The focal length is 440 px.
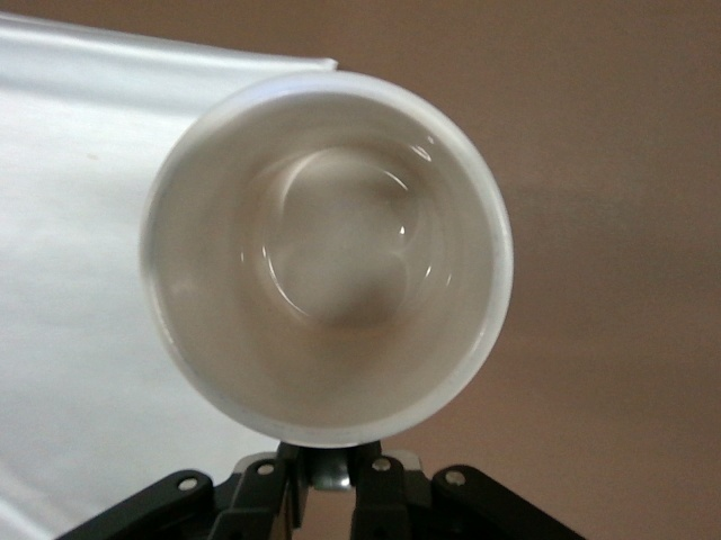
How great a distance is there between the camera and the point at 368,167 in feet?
0.597

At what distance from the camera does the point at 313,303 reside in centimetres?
19.5

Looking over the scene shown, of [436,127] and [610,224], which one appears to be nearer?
[436,127]

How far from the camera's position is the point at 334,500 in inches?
11.51

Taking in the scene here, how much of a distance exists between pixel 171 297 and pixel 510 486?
0.283 metres

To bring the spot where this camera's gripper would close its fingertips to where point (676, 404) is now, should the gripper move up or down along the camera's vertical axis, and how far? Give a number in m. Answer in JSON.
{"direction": "down", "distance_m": 0.030}

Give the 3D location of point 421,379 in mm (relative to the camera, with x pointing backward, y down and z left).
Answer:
(-133, 33, -18)

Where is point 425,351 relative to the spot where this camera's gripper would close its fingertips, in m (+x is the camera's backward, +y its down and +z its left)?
(0.015, -0.032, -0.032)

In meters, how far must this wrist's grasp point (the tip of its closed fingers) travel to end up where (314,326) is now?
0.046

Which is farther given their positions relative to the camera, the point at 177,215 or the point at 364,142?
the point at 364,142

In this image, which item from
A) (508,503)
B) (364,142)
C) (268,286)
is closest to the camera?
(508,503)

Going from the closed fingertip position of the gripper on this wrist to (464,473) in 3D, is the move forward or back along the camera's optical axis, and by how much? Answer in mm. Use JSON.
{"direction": "back", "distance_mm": 54}

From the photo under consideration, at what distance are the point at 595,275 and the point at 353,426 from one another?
0.227 m

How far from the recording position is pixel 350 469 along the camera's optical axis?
13.1cm

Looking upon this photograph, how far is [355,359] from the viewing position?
0.166 meters

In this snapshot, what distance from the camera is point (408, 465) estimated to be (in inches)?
4.89

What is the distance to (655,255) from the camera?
0.909 feet

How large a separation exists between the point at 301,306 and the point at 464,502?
0.375 ft

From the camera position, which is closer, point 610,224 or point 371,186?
point 371,186

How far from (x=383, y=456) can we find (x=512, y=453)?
21.9 centimetres

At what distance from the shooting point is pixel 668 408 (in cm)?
29.3

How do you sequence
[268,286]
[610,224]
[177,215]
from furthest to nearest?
1. [610,224]
2. [268,286]
3. [177,215]

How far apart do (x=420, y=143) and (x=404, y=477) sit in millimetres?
96

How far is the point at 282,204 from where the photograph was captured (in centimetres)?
18.9

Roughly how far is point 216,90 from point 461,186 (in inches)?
7.37

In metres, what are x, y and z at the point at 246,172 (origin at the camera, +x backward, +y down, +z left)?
(-0.154, -0.035, 0.042)

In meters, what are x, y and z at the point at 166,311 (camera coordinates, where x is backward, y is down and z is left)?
(-0.120, 0.011, 0.054)
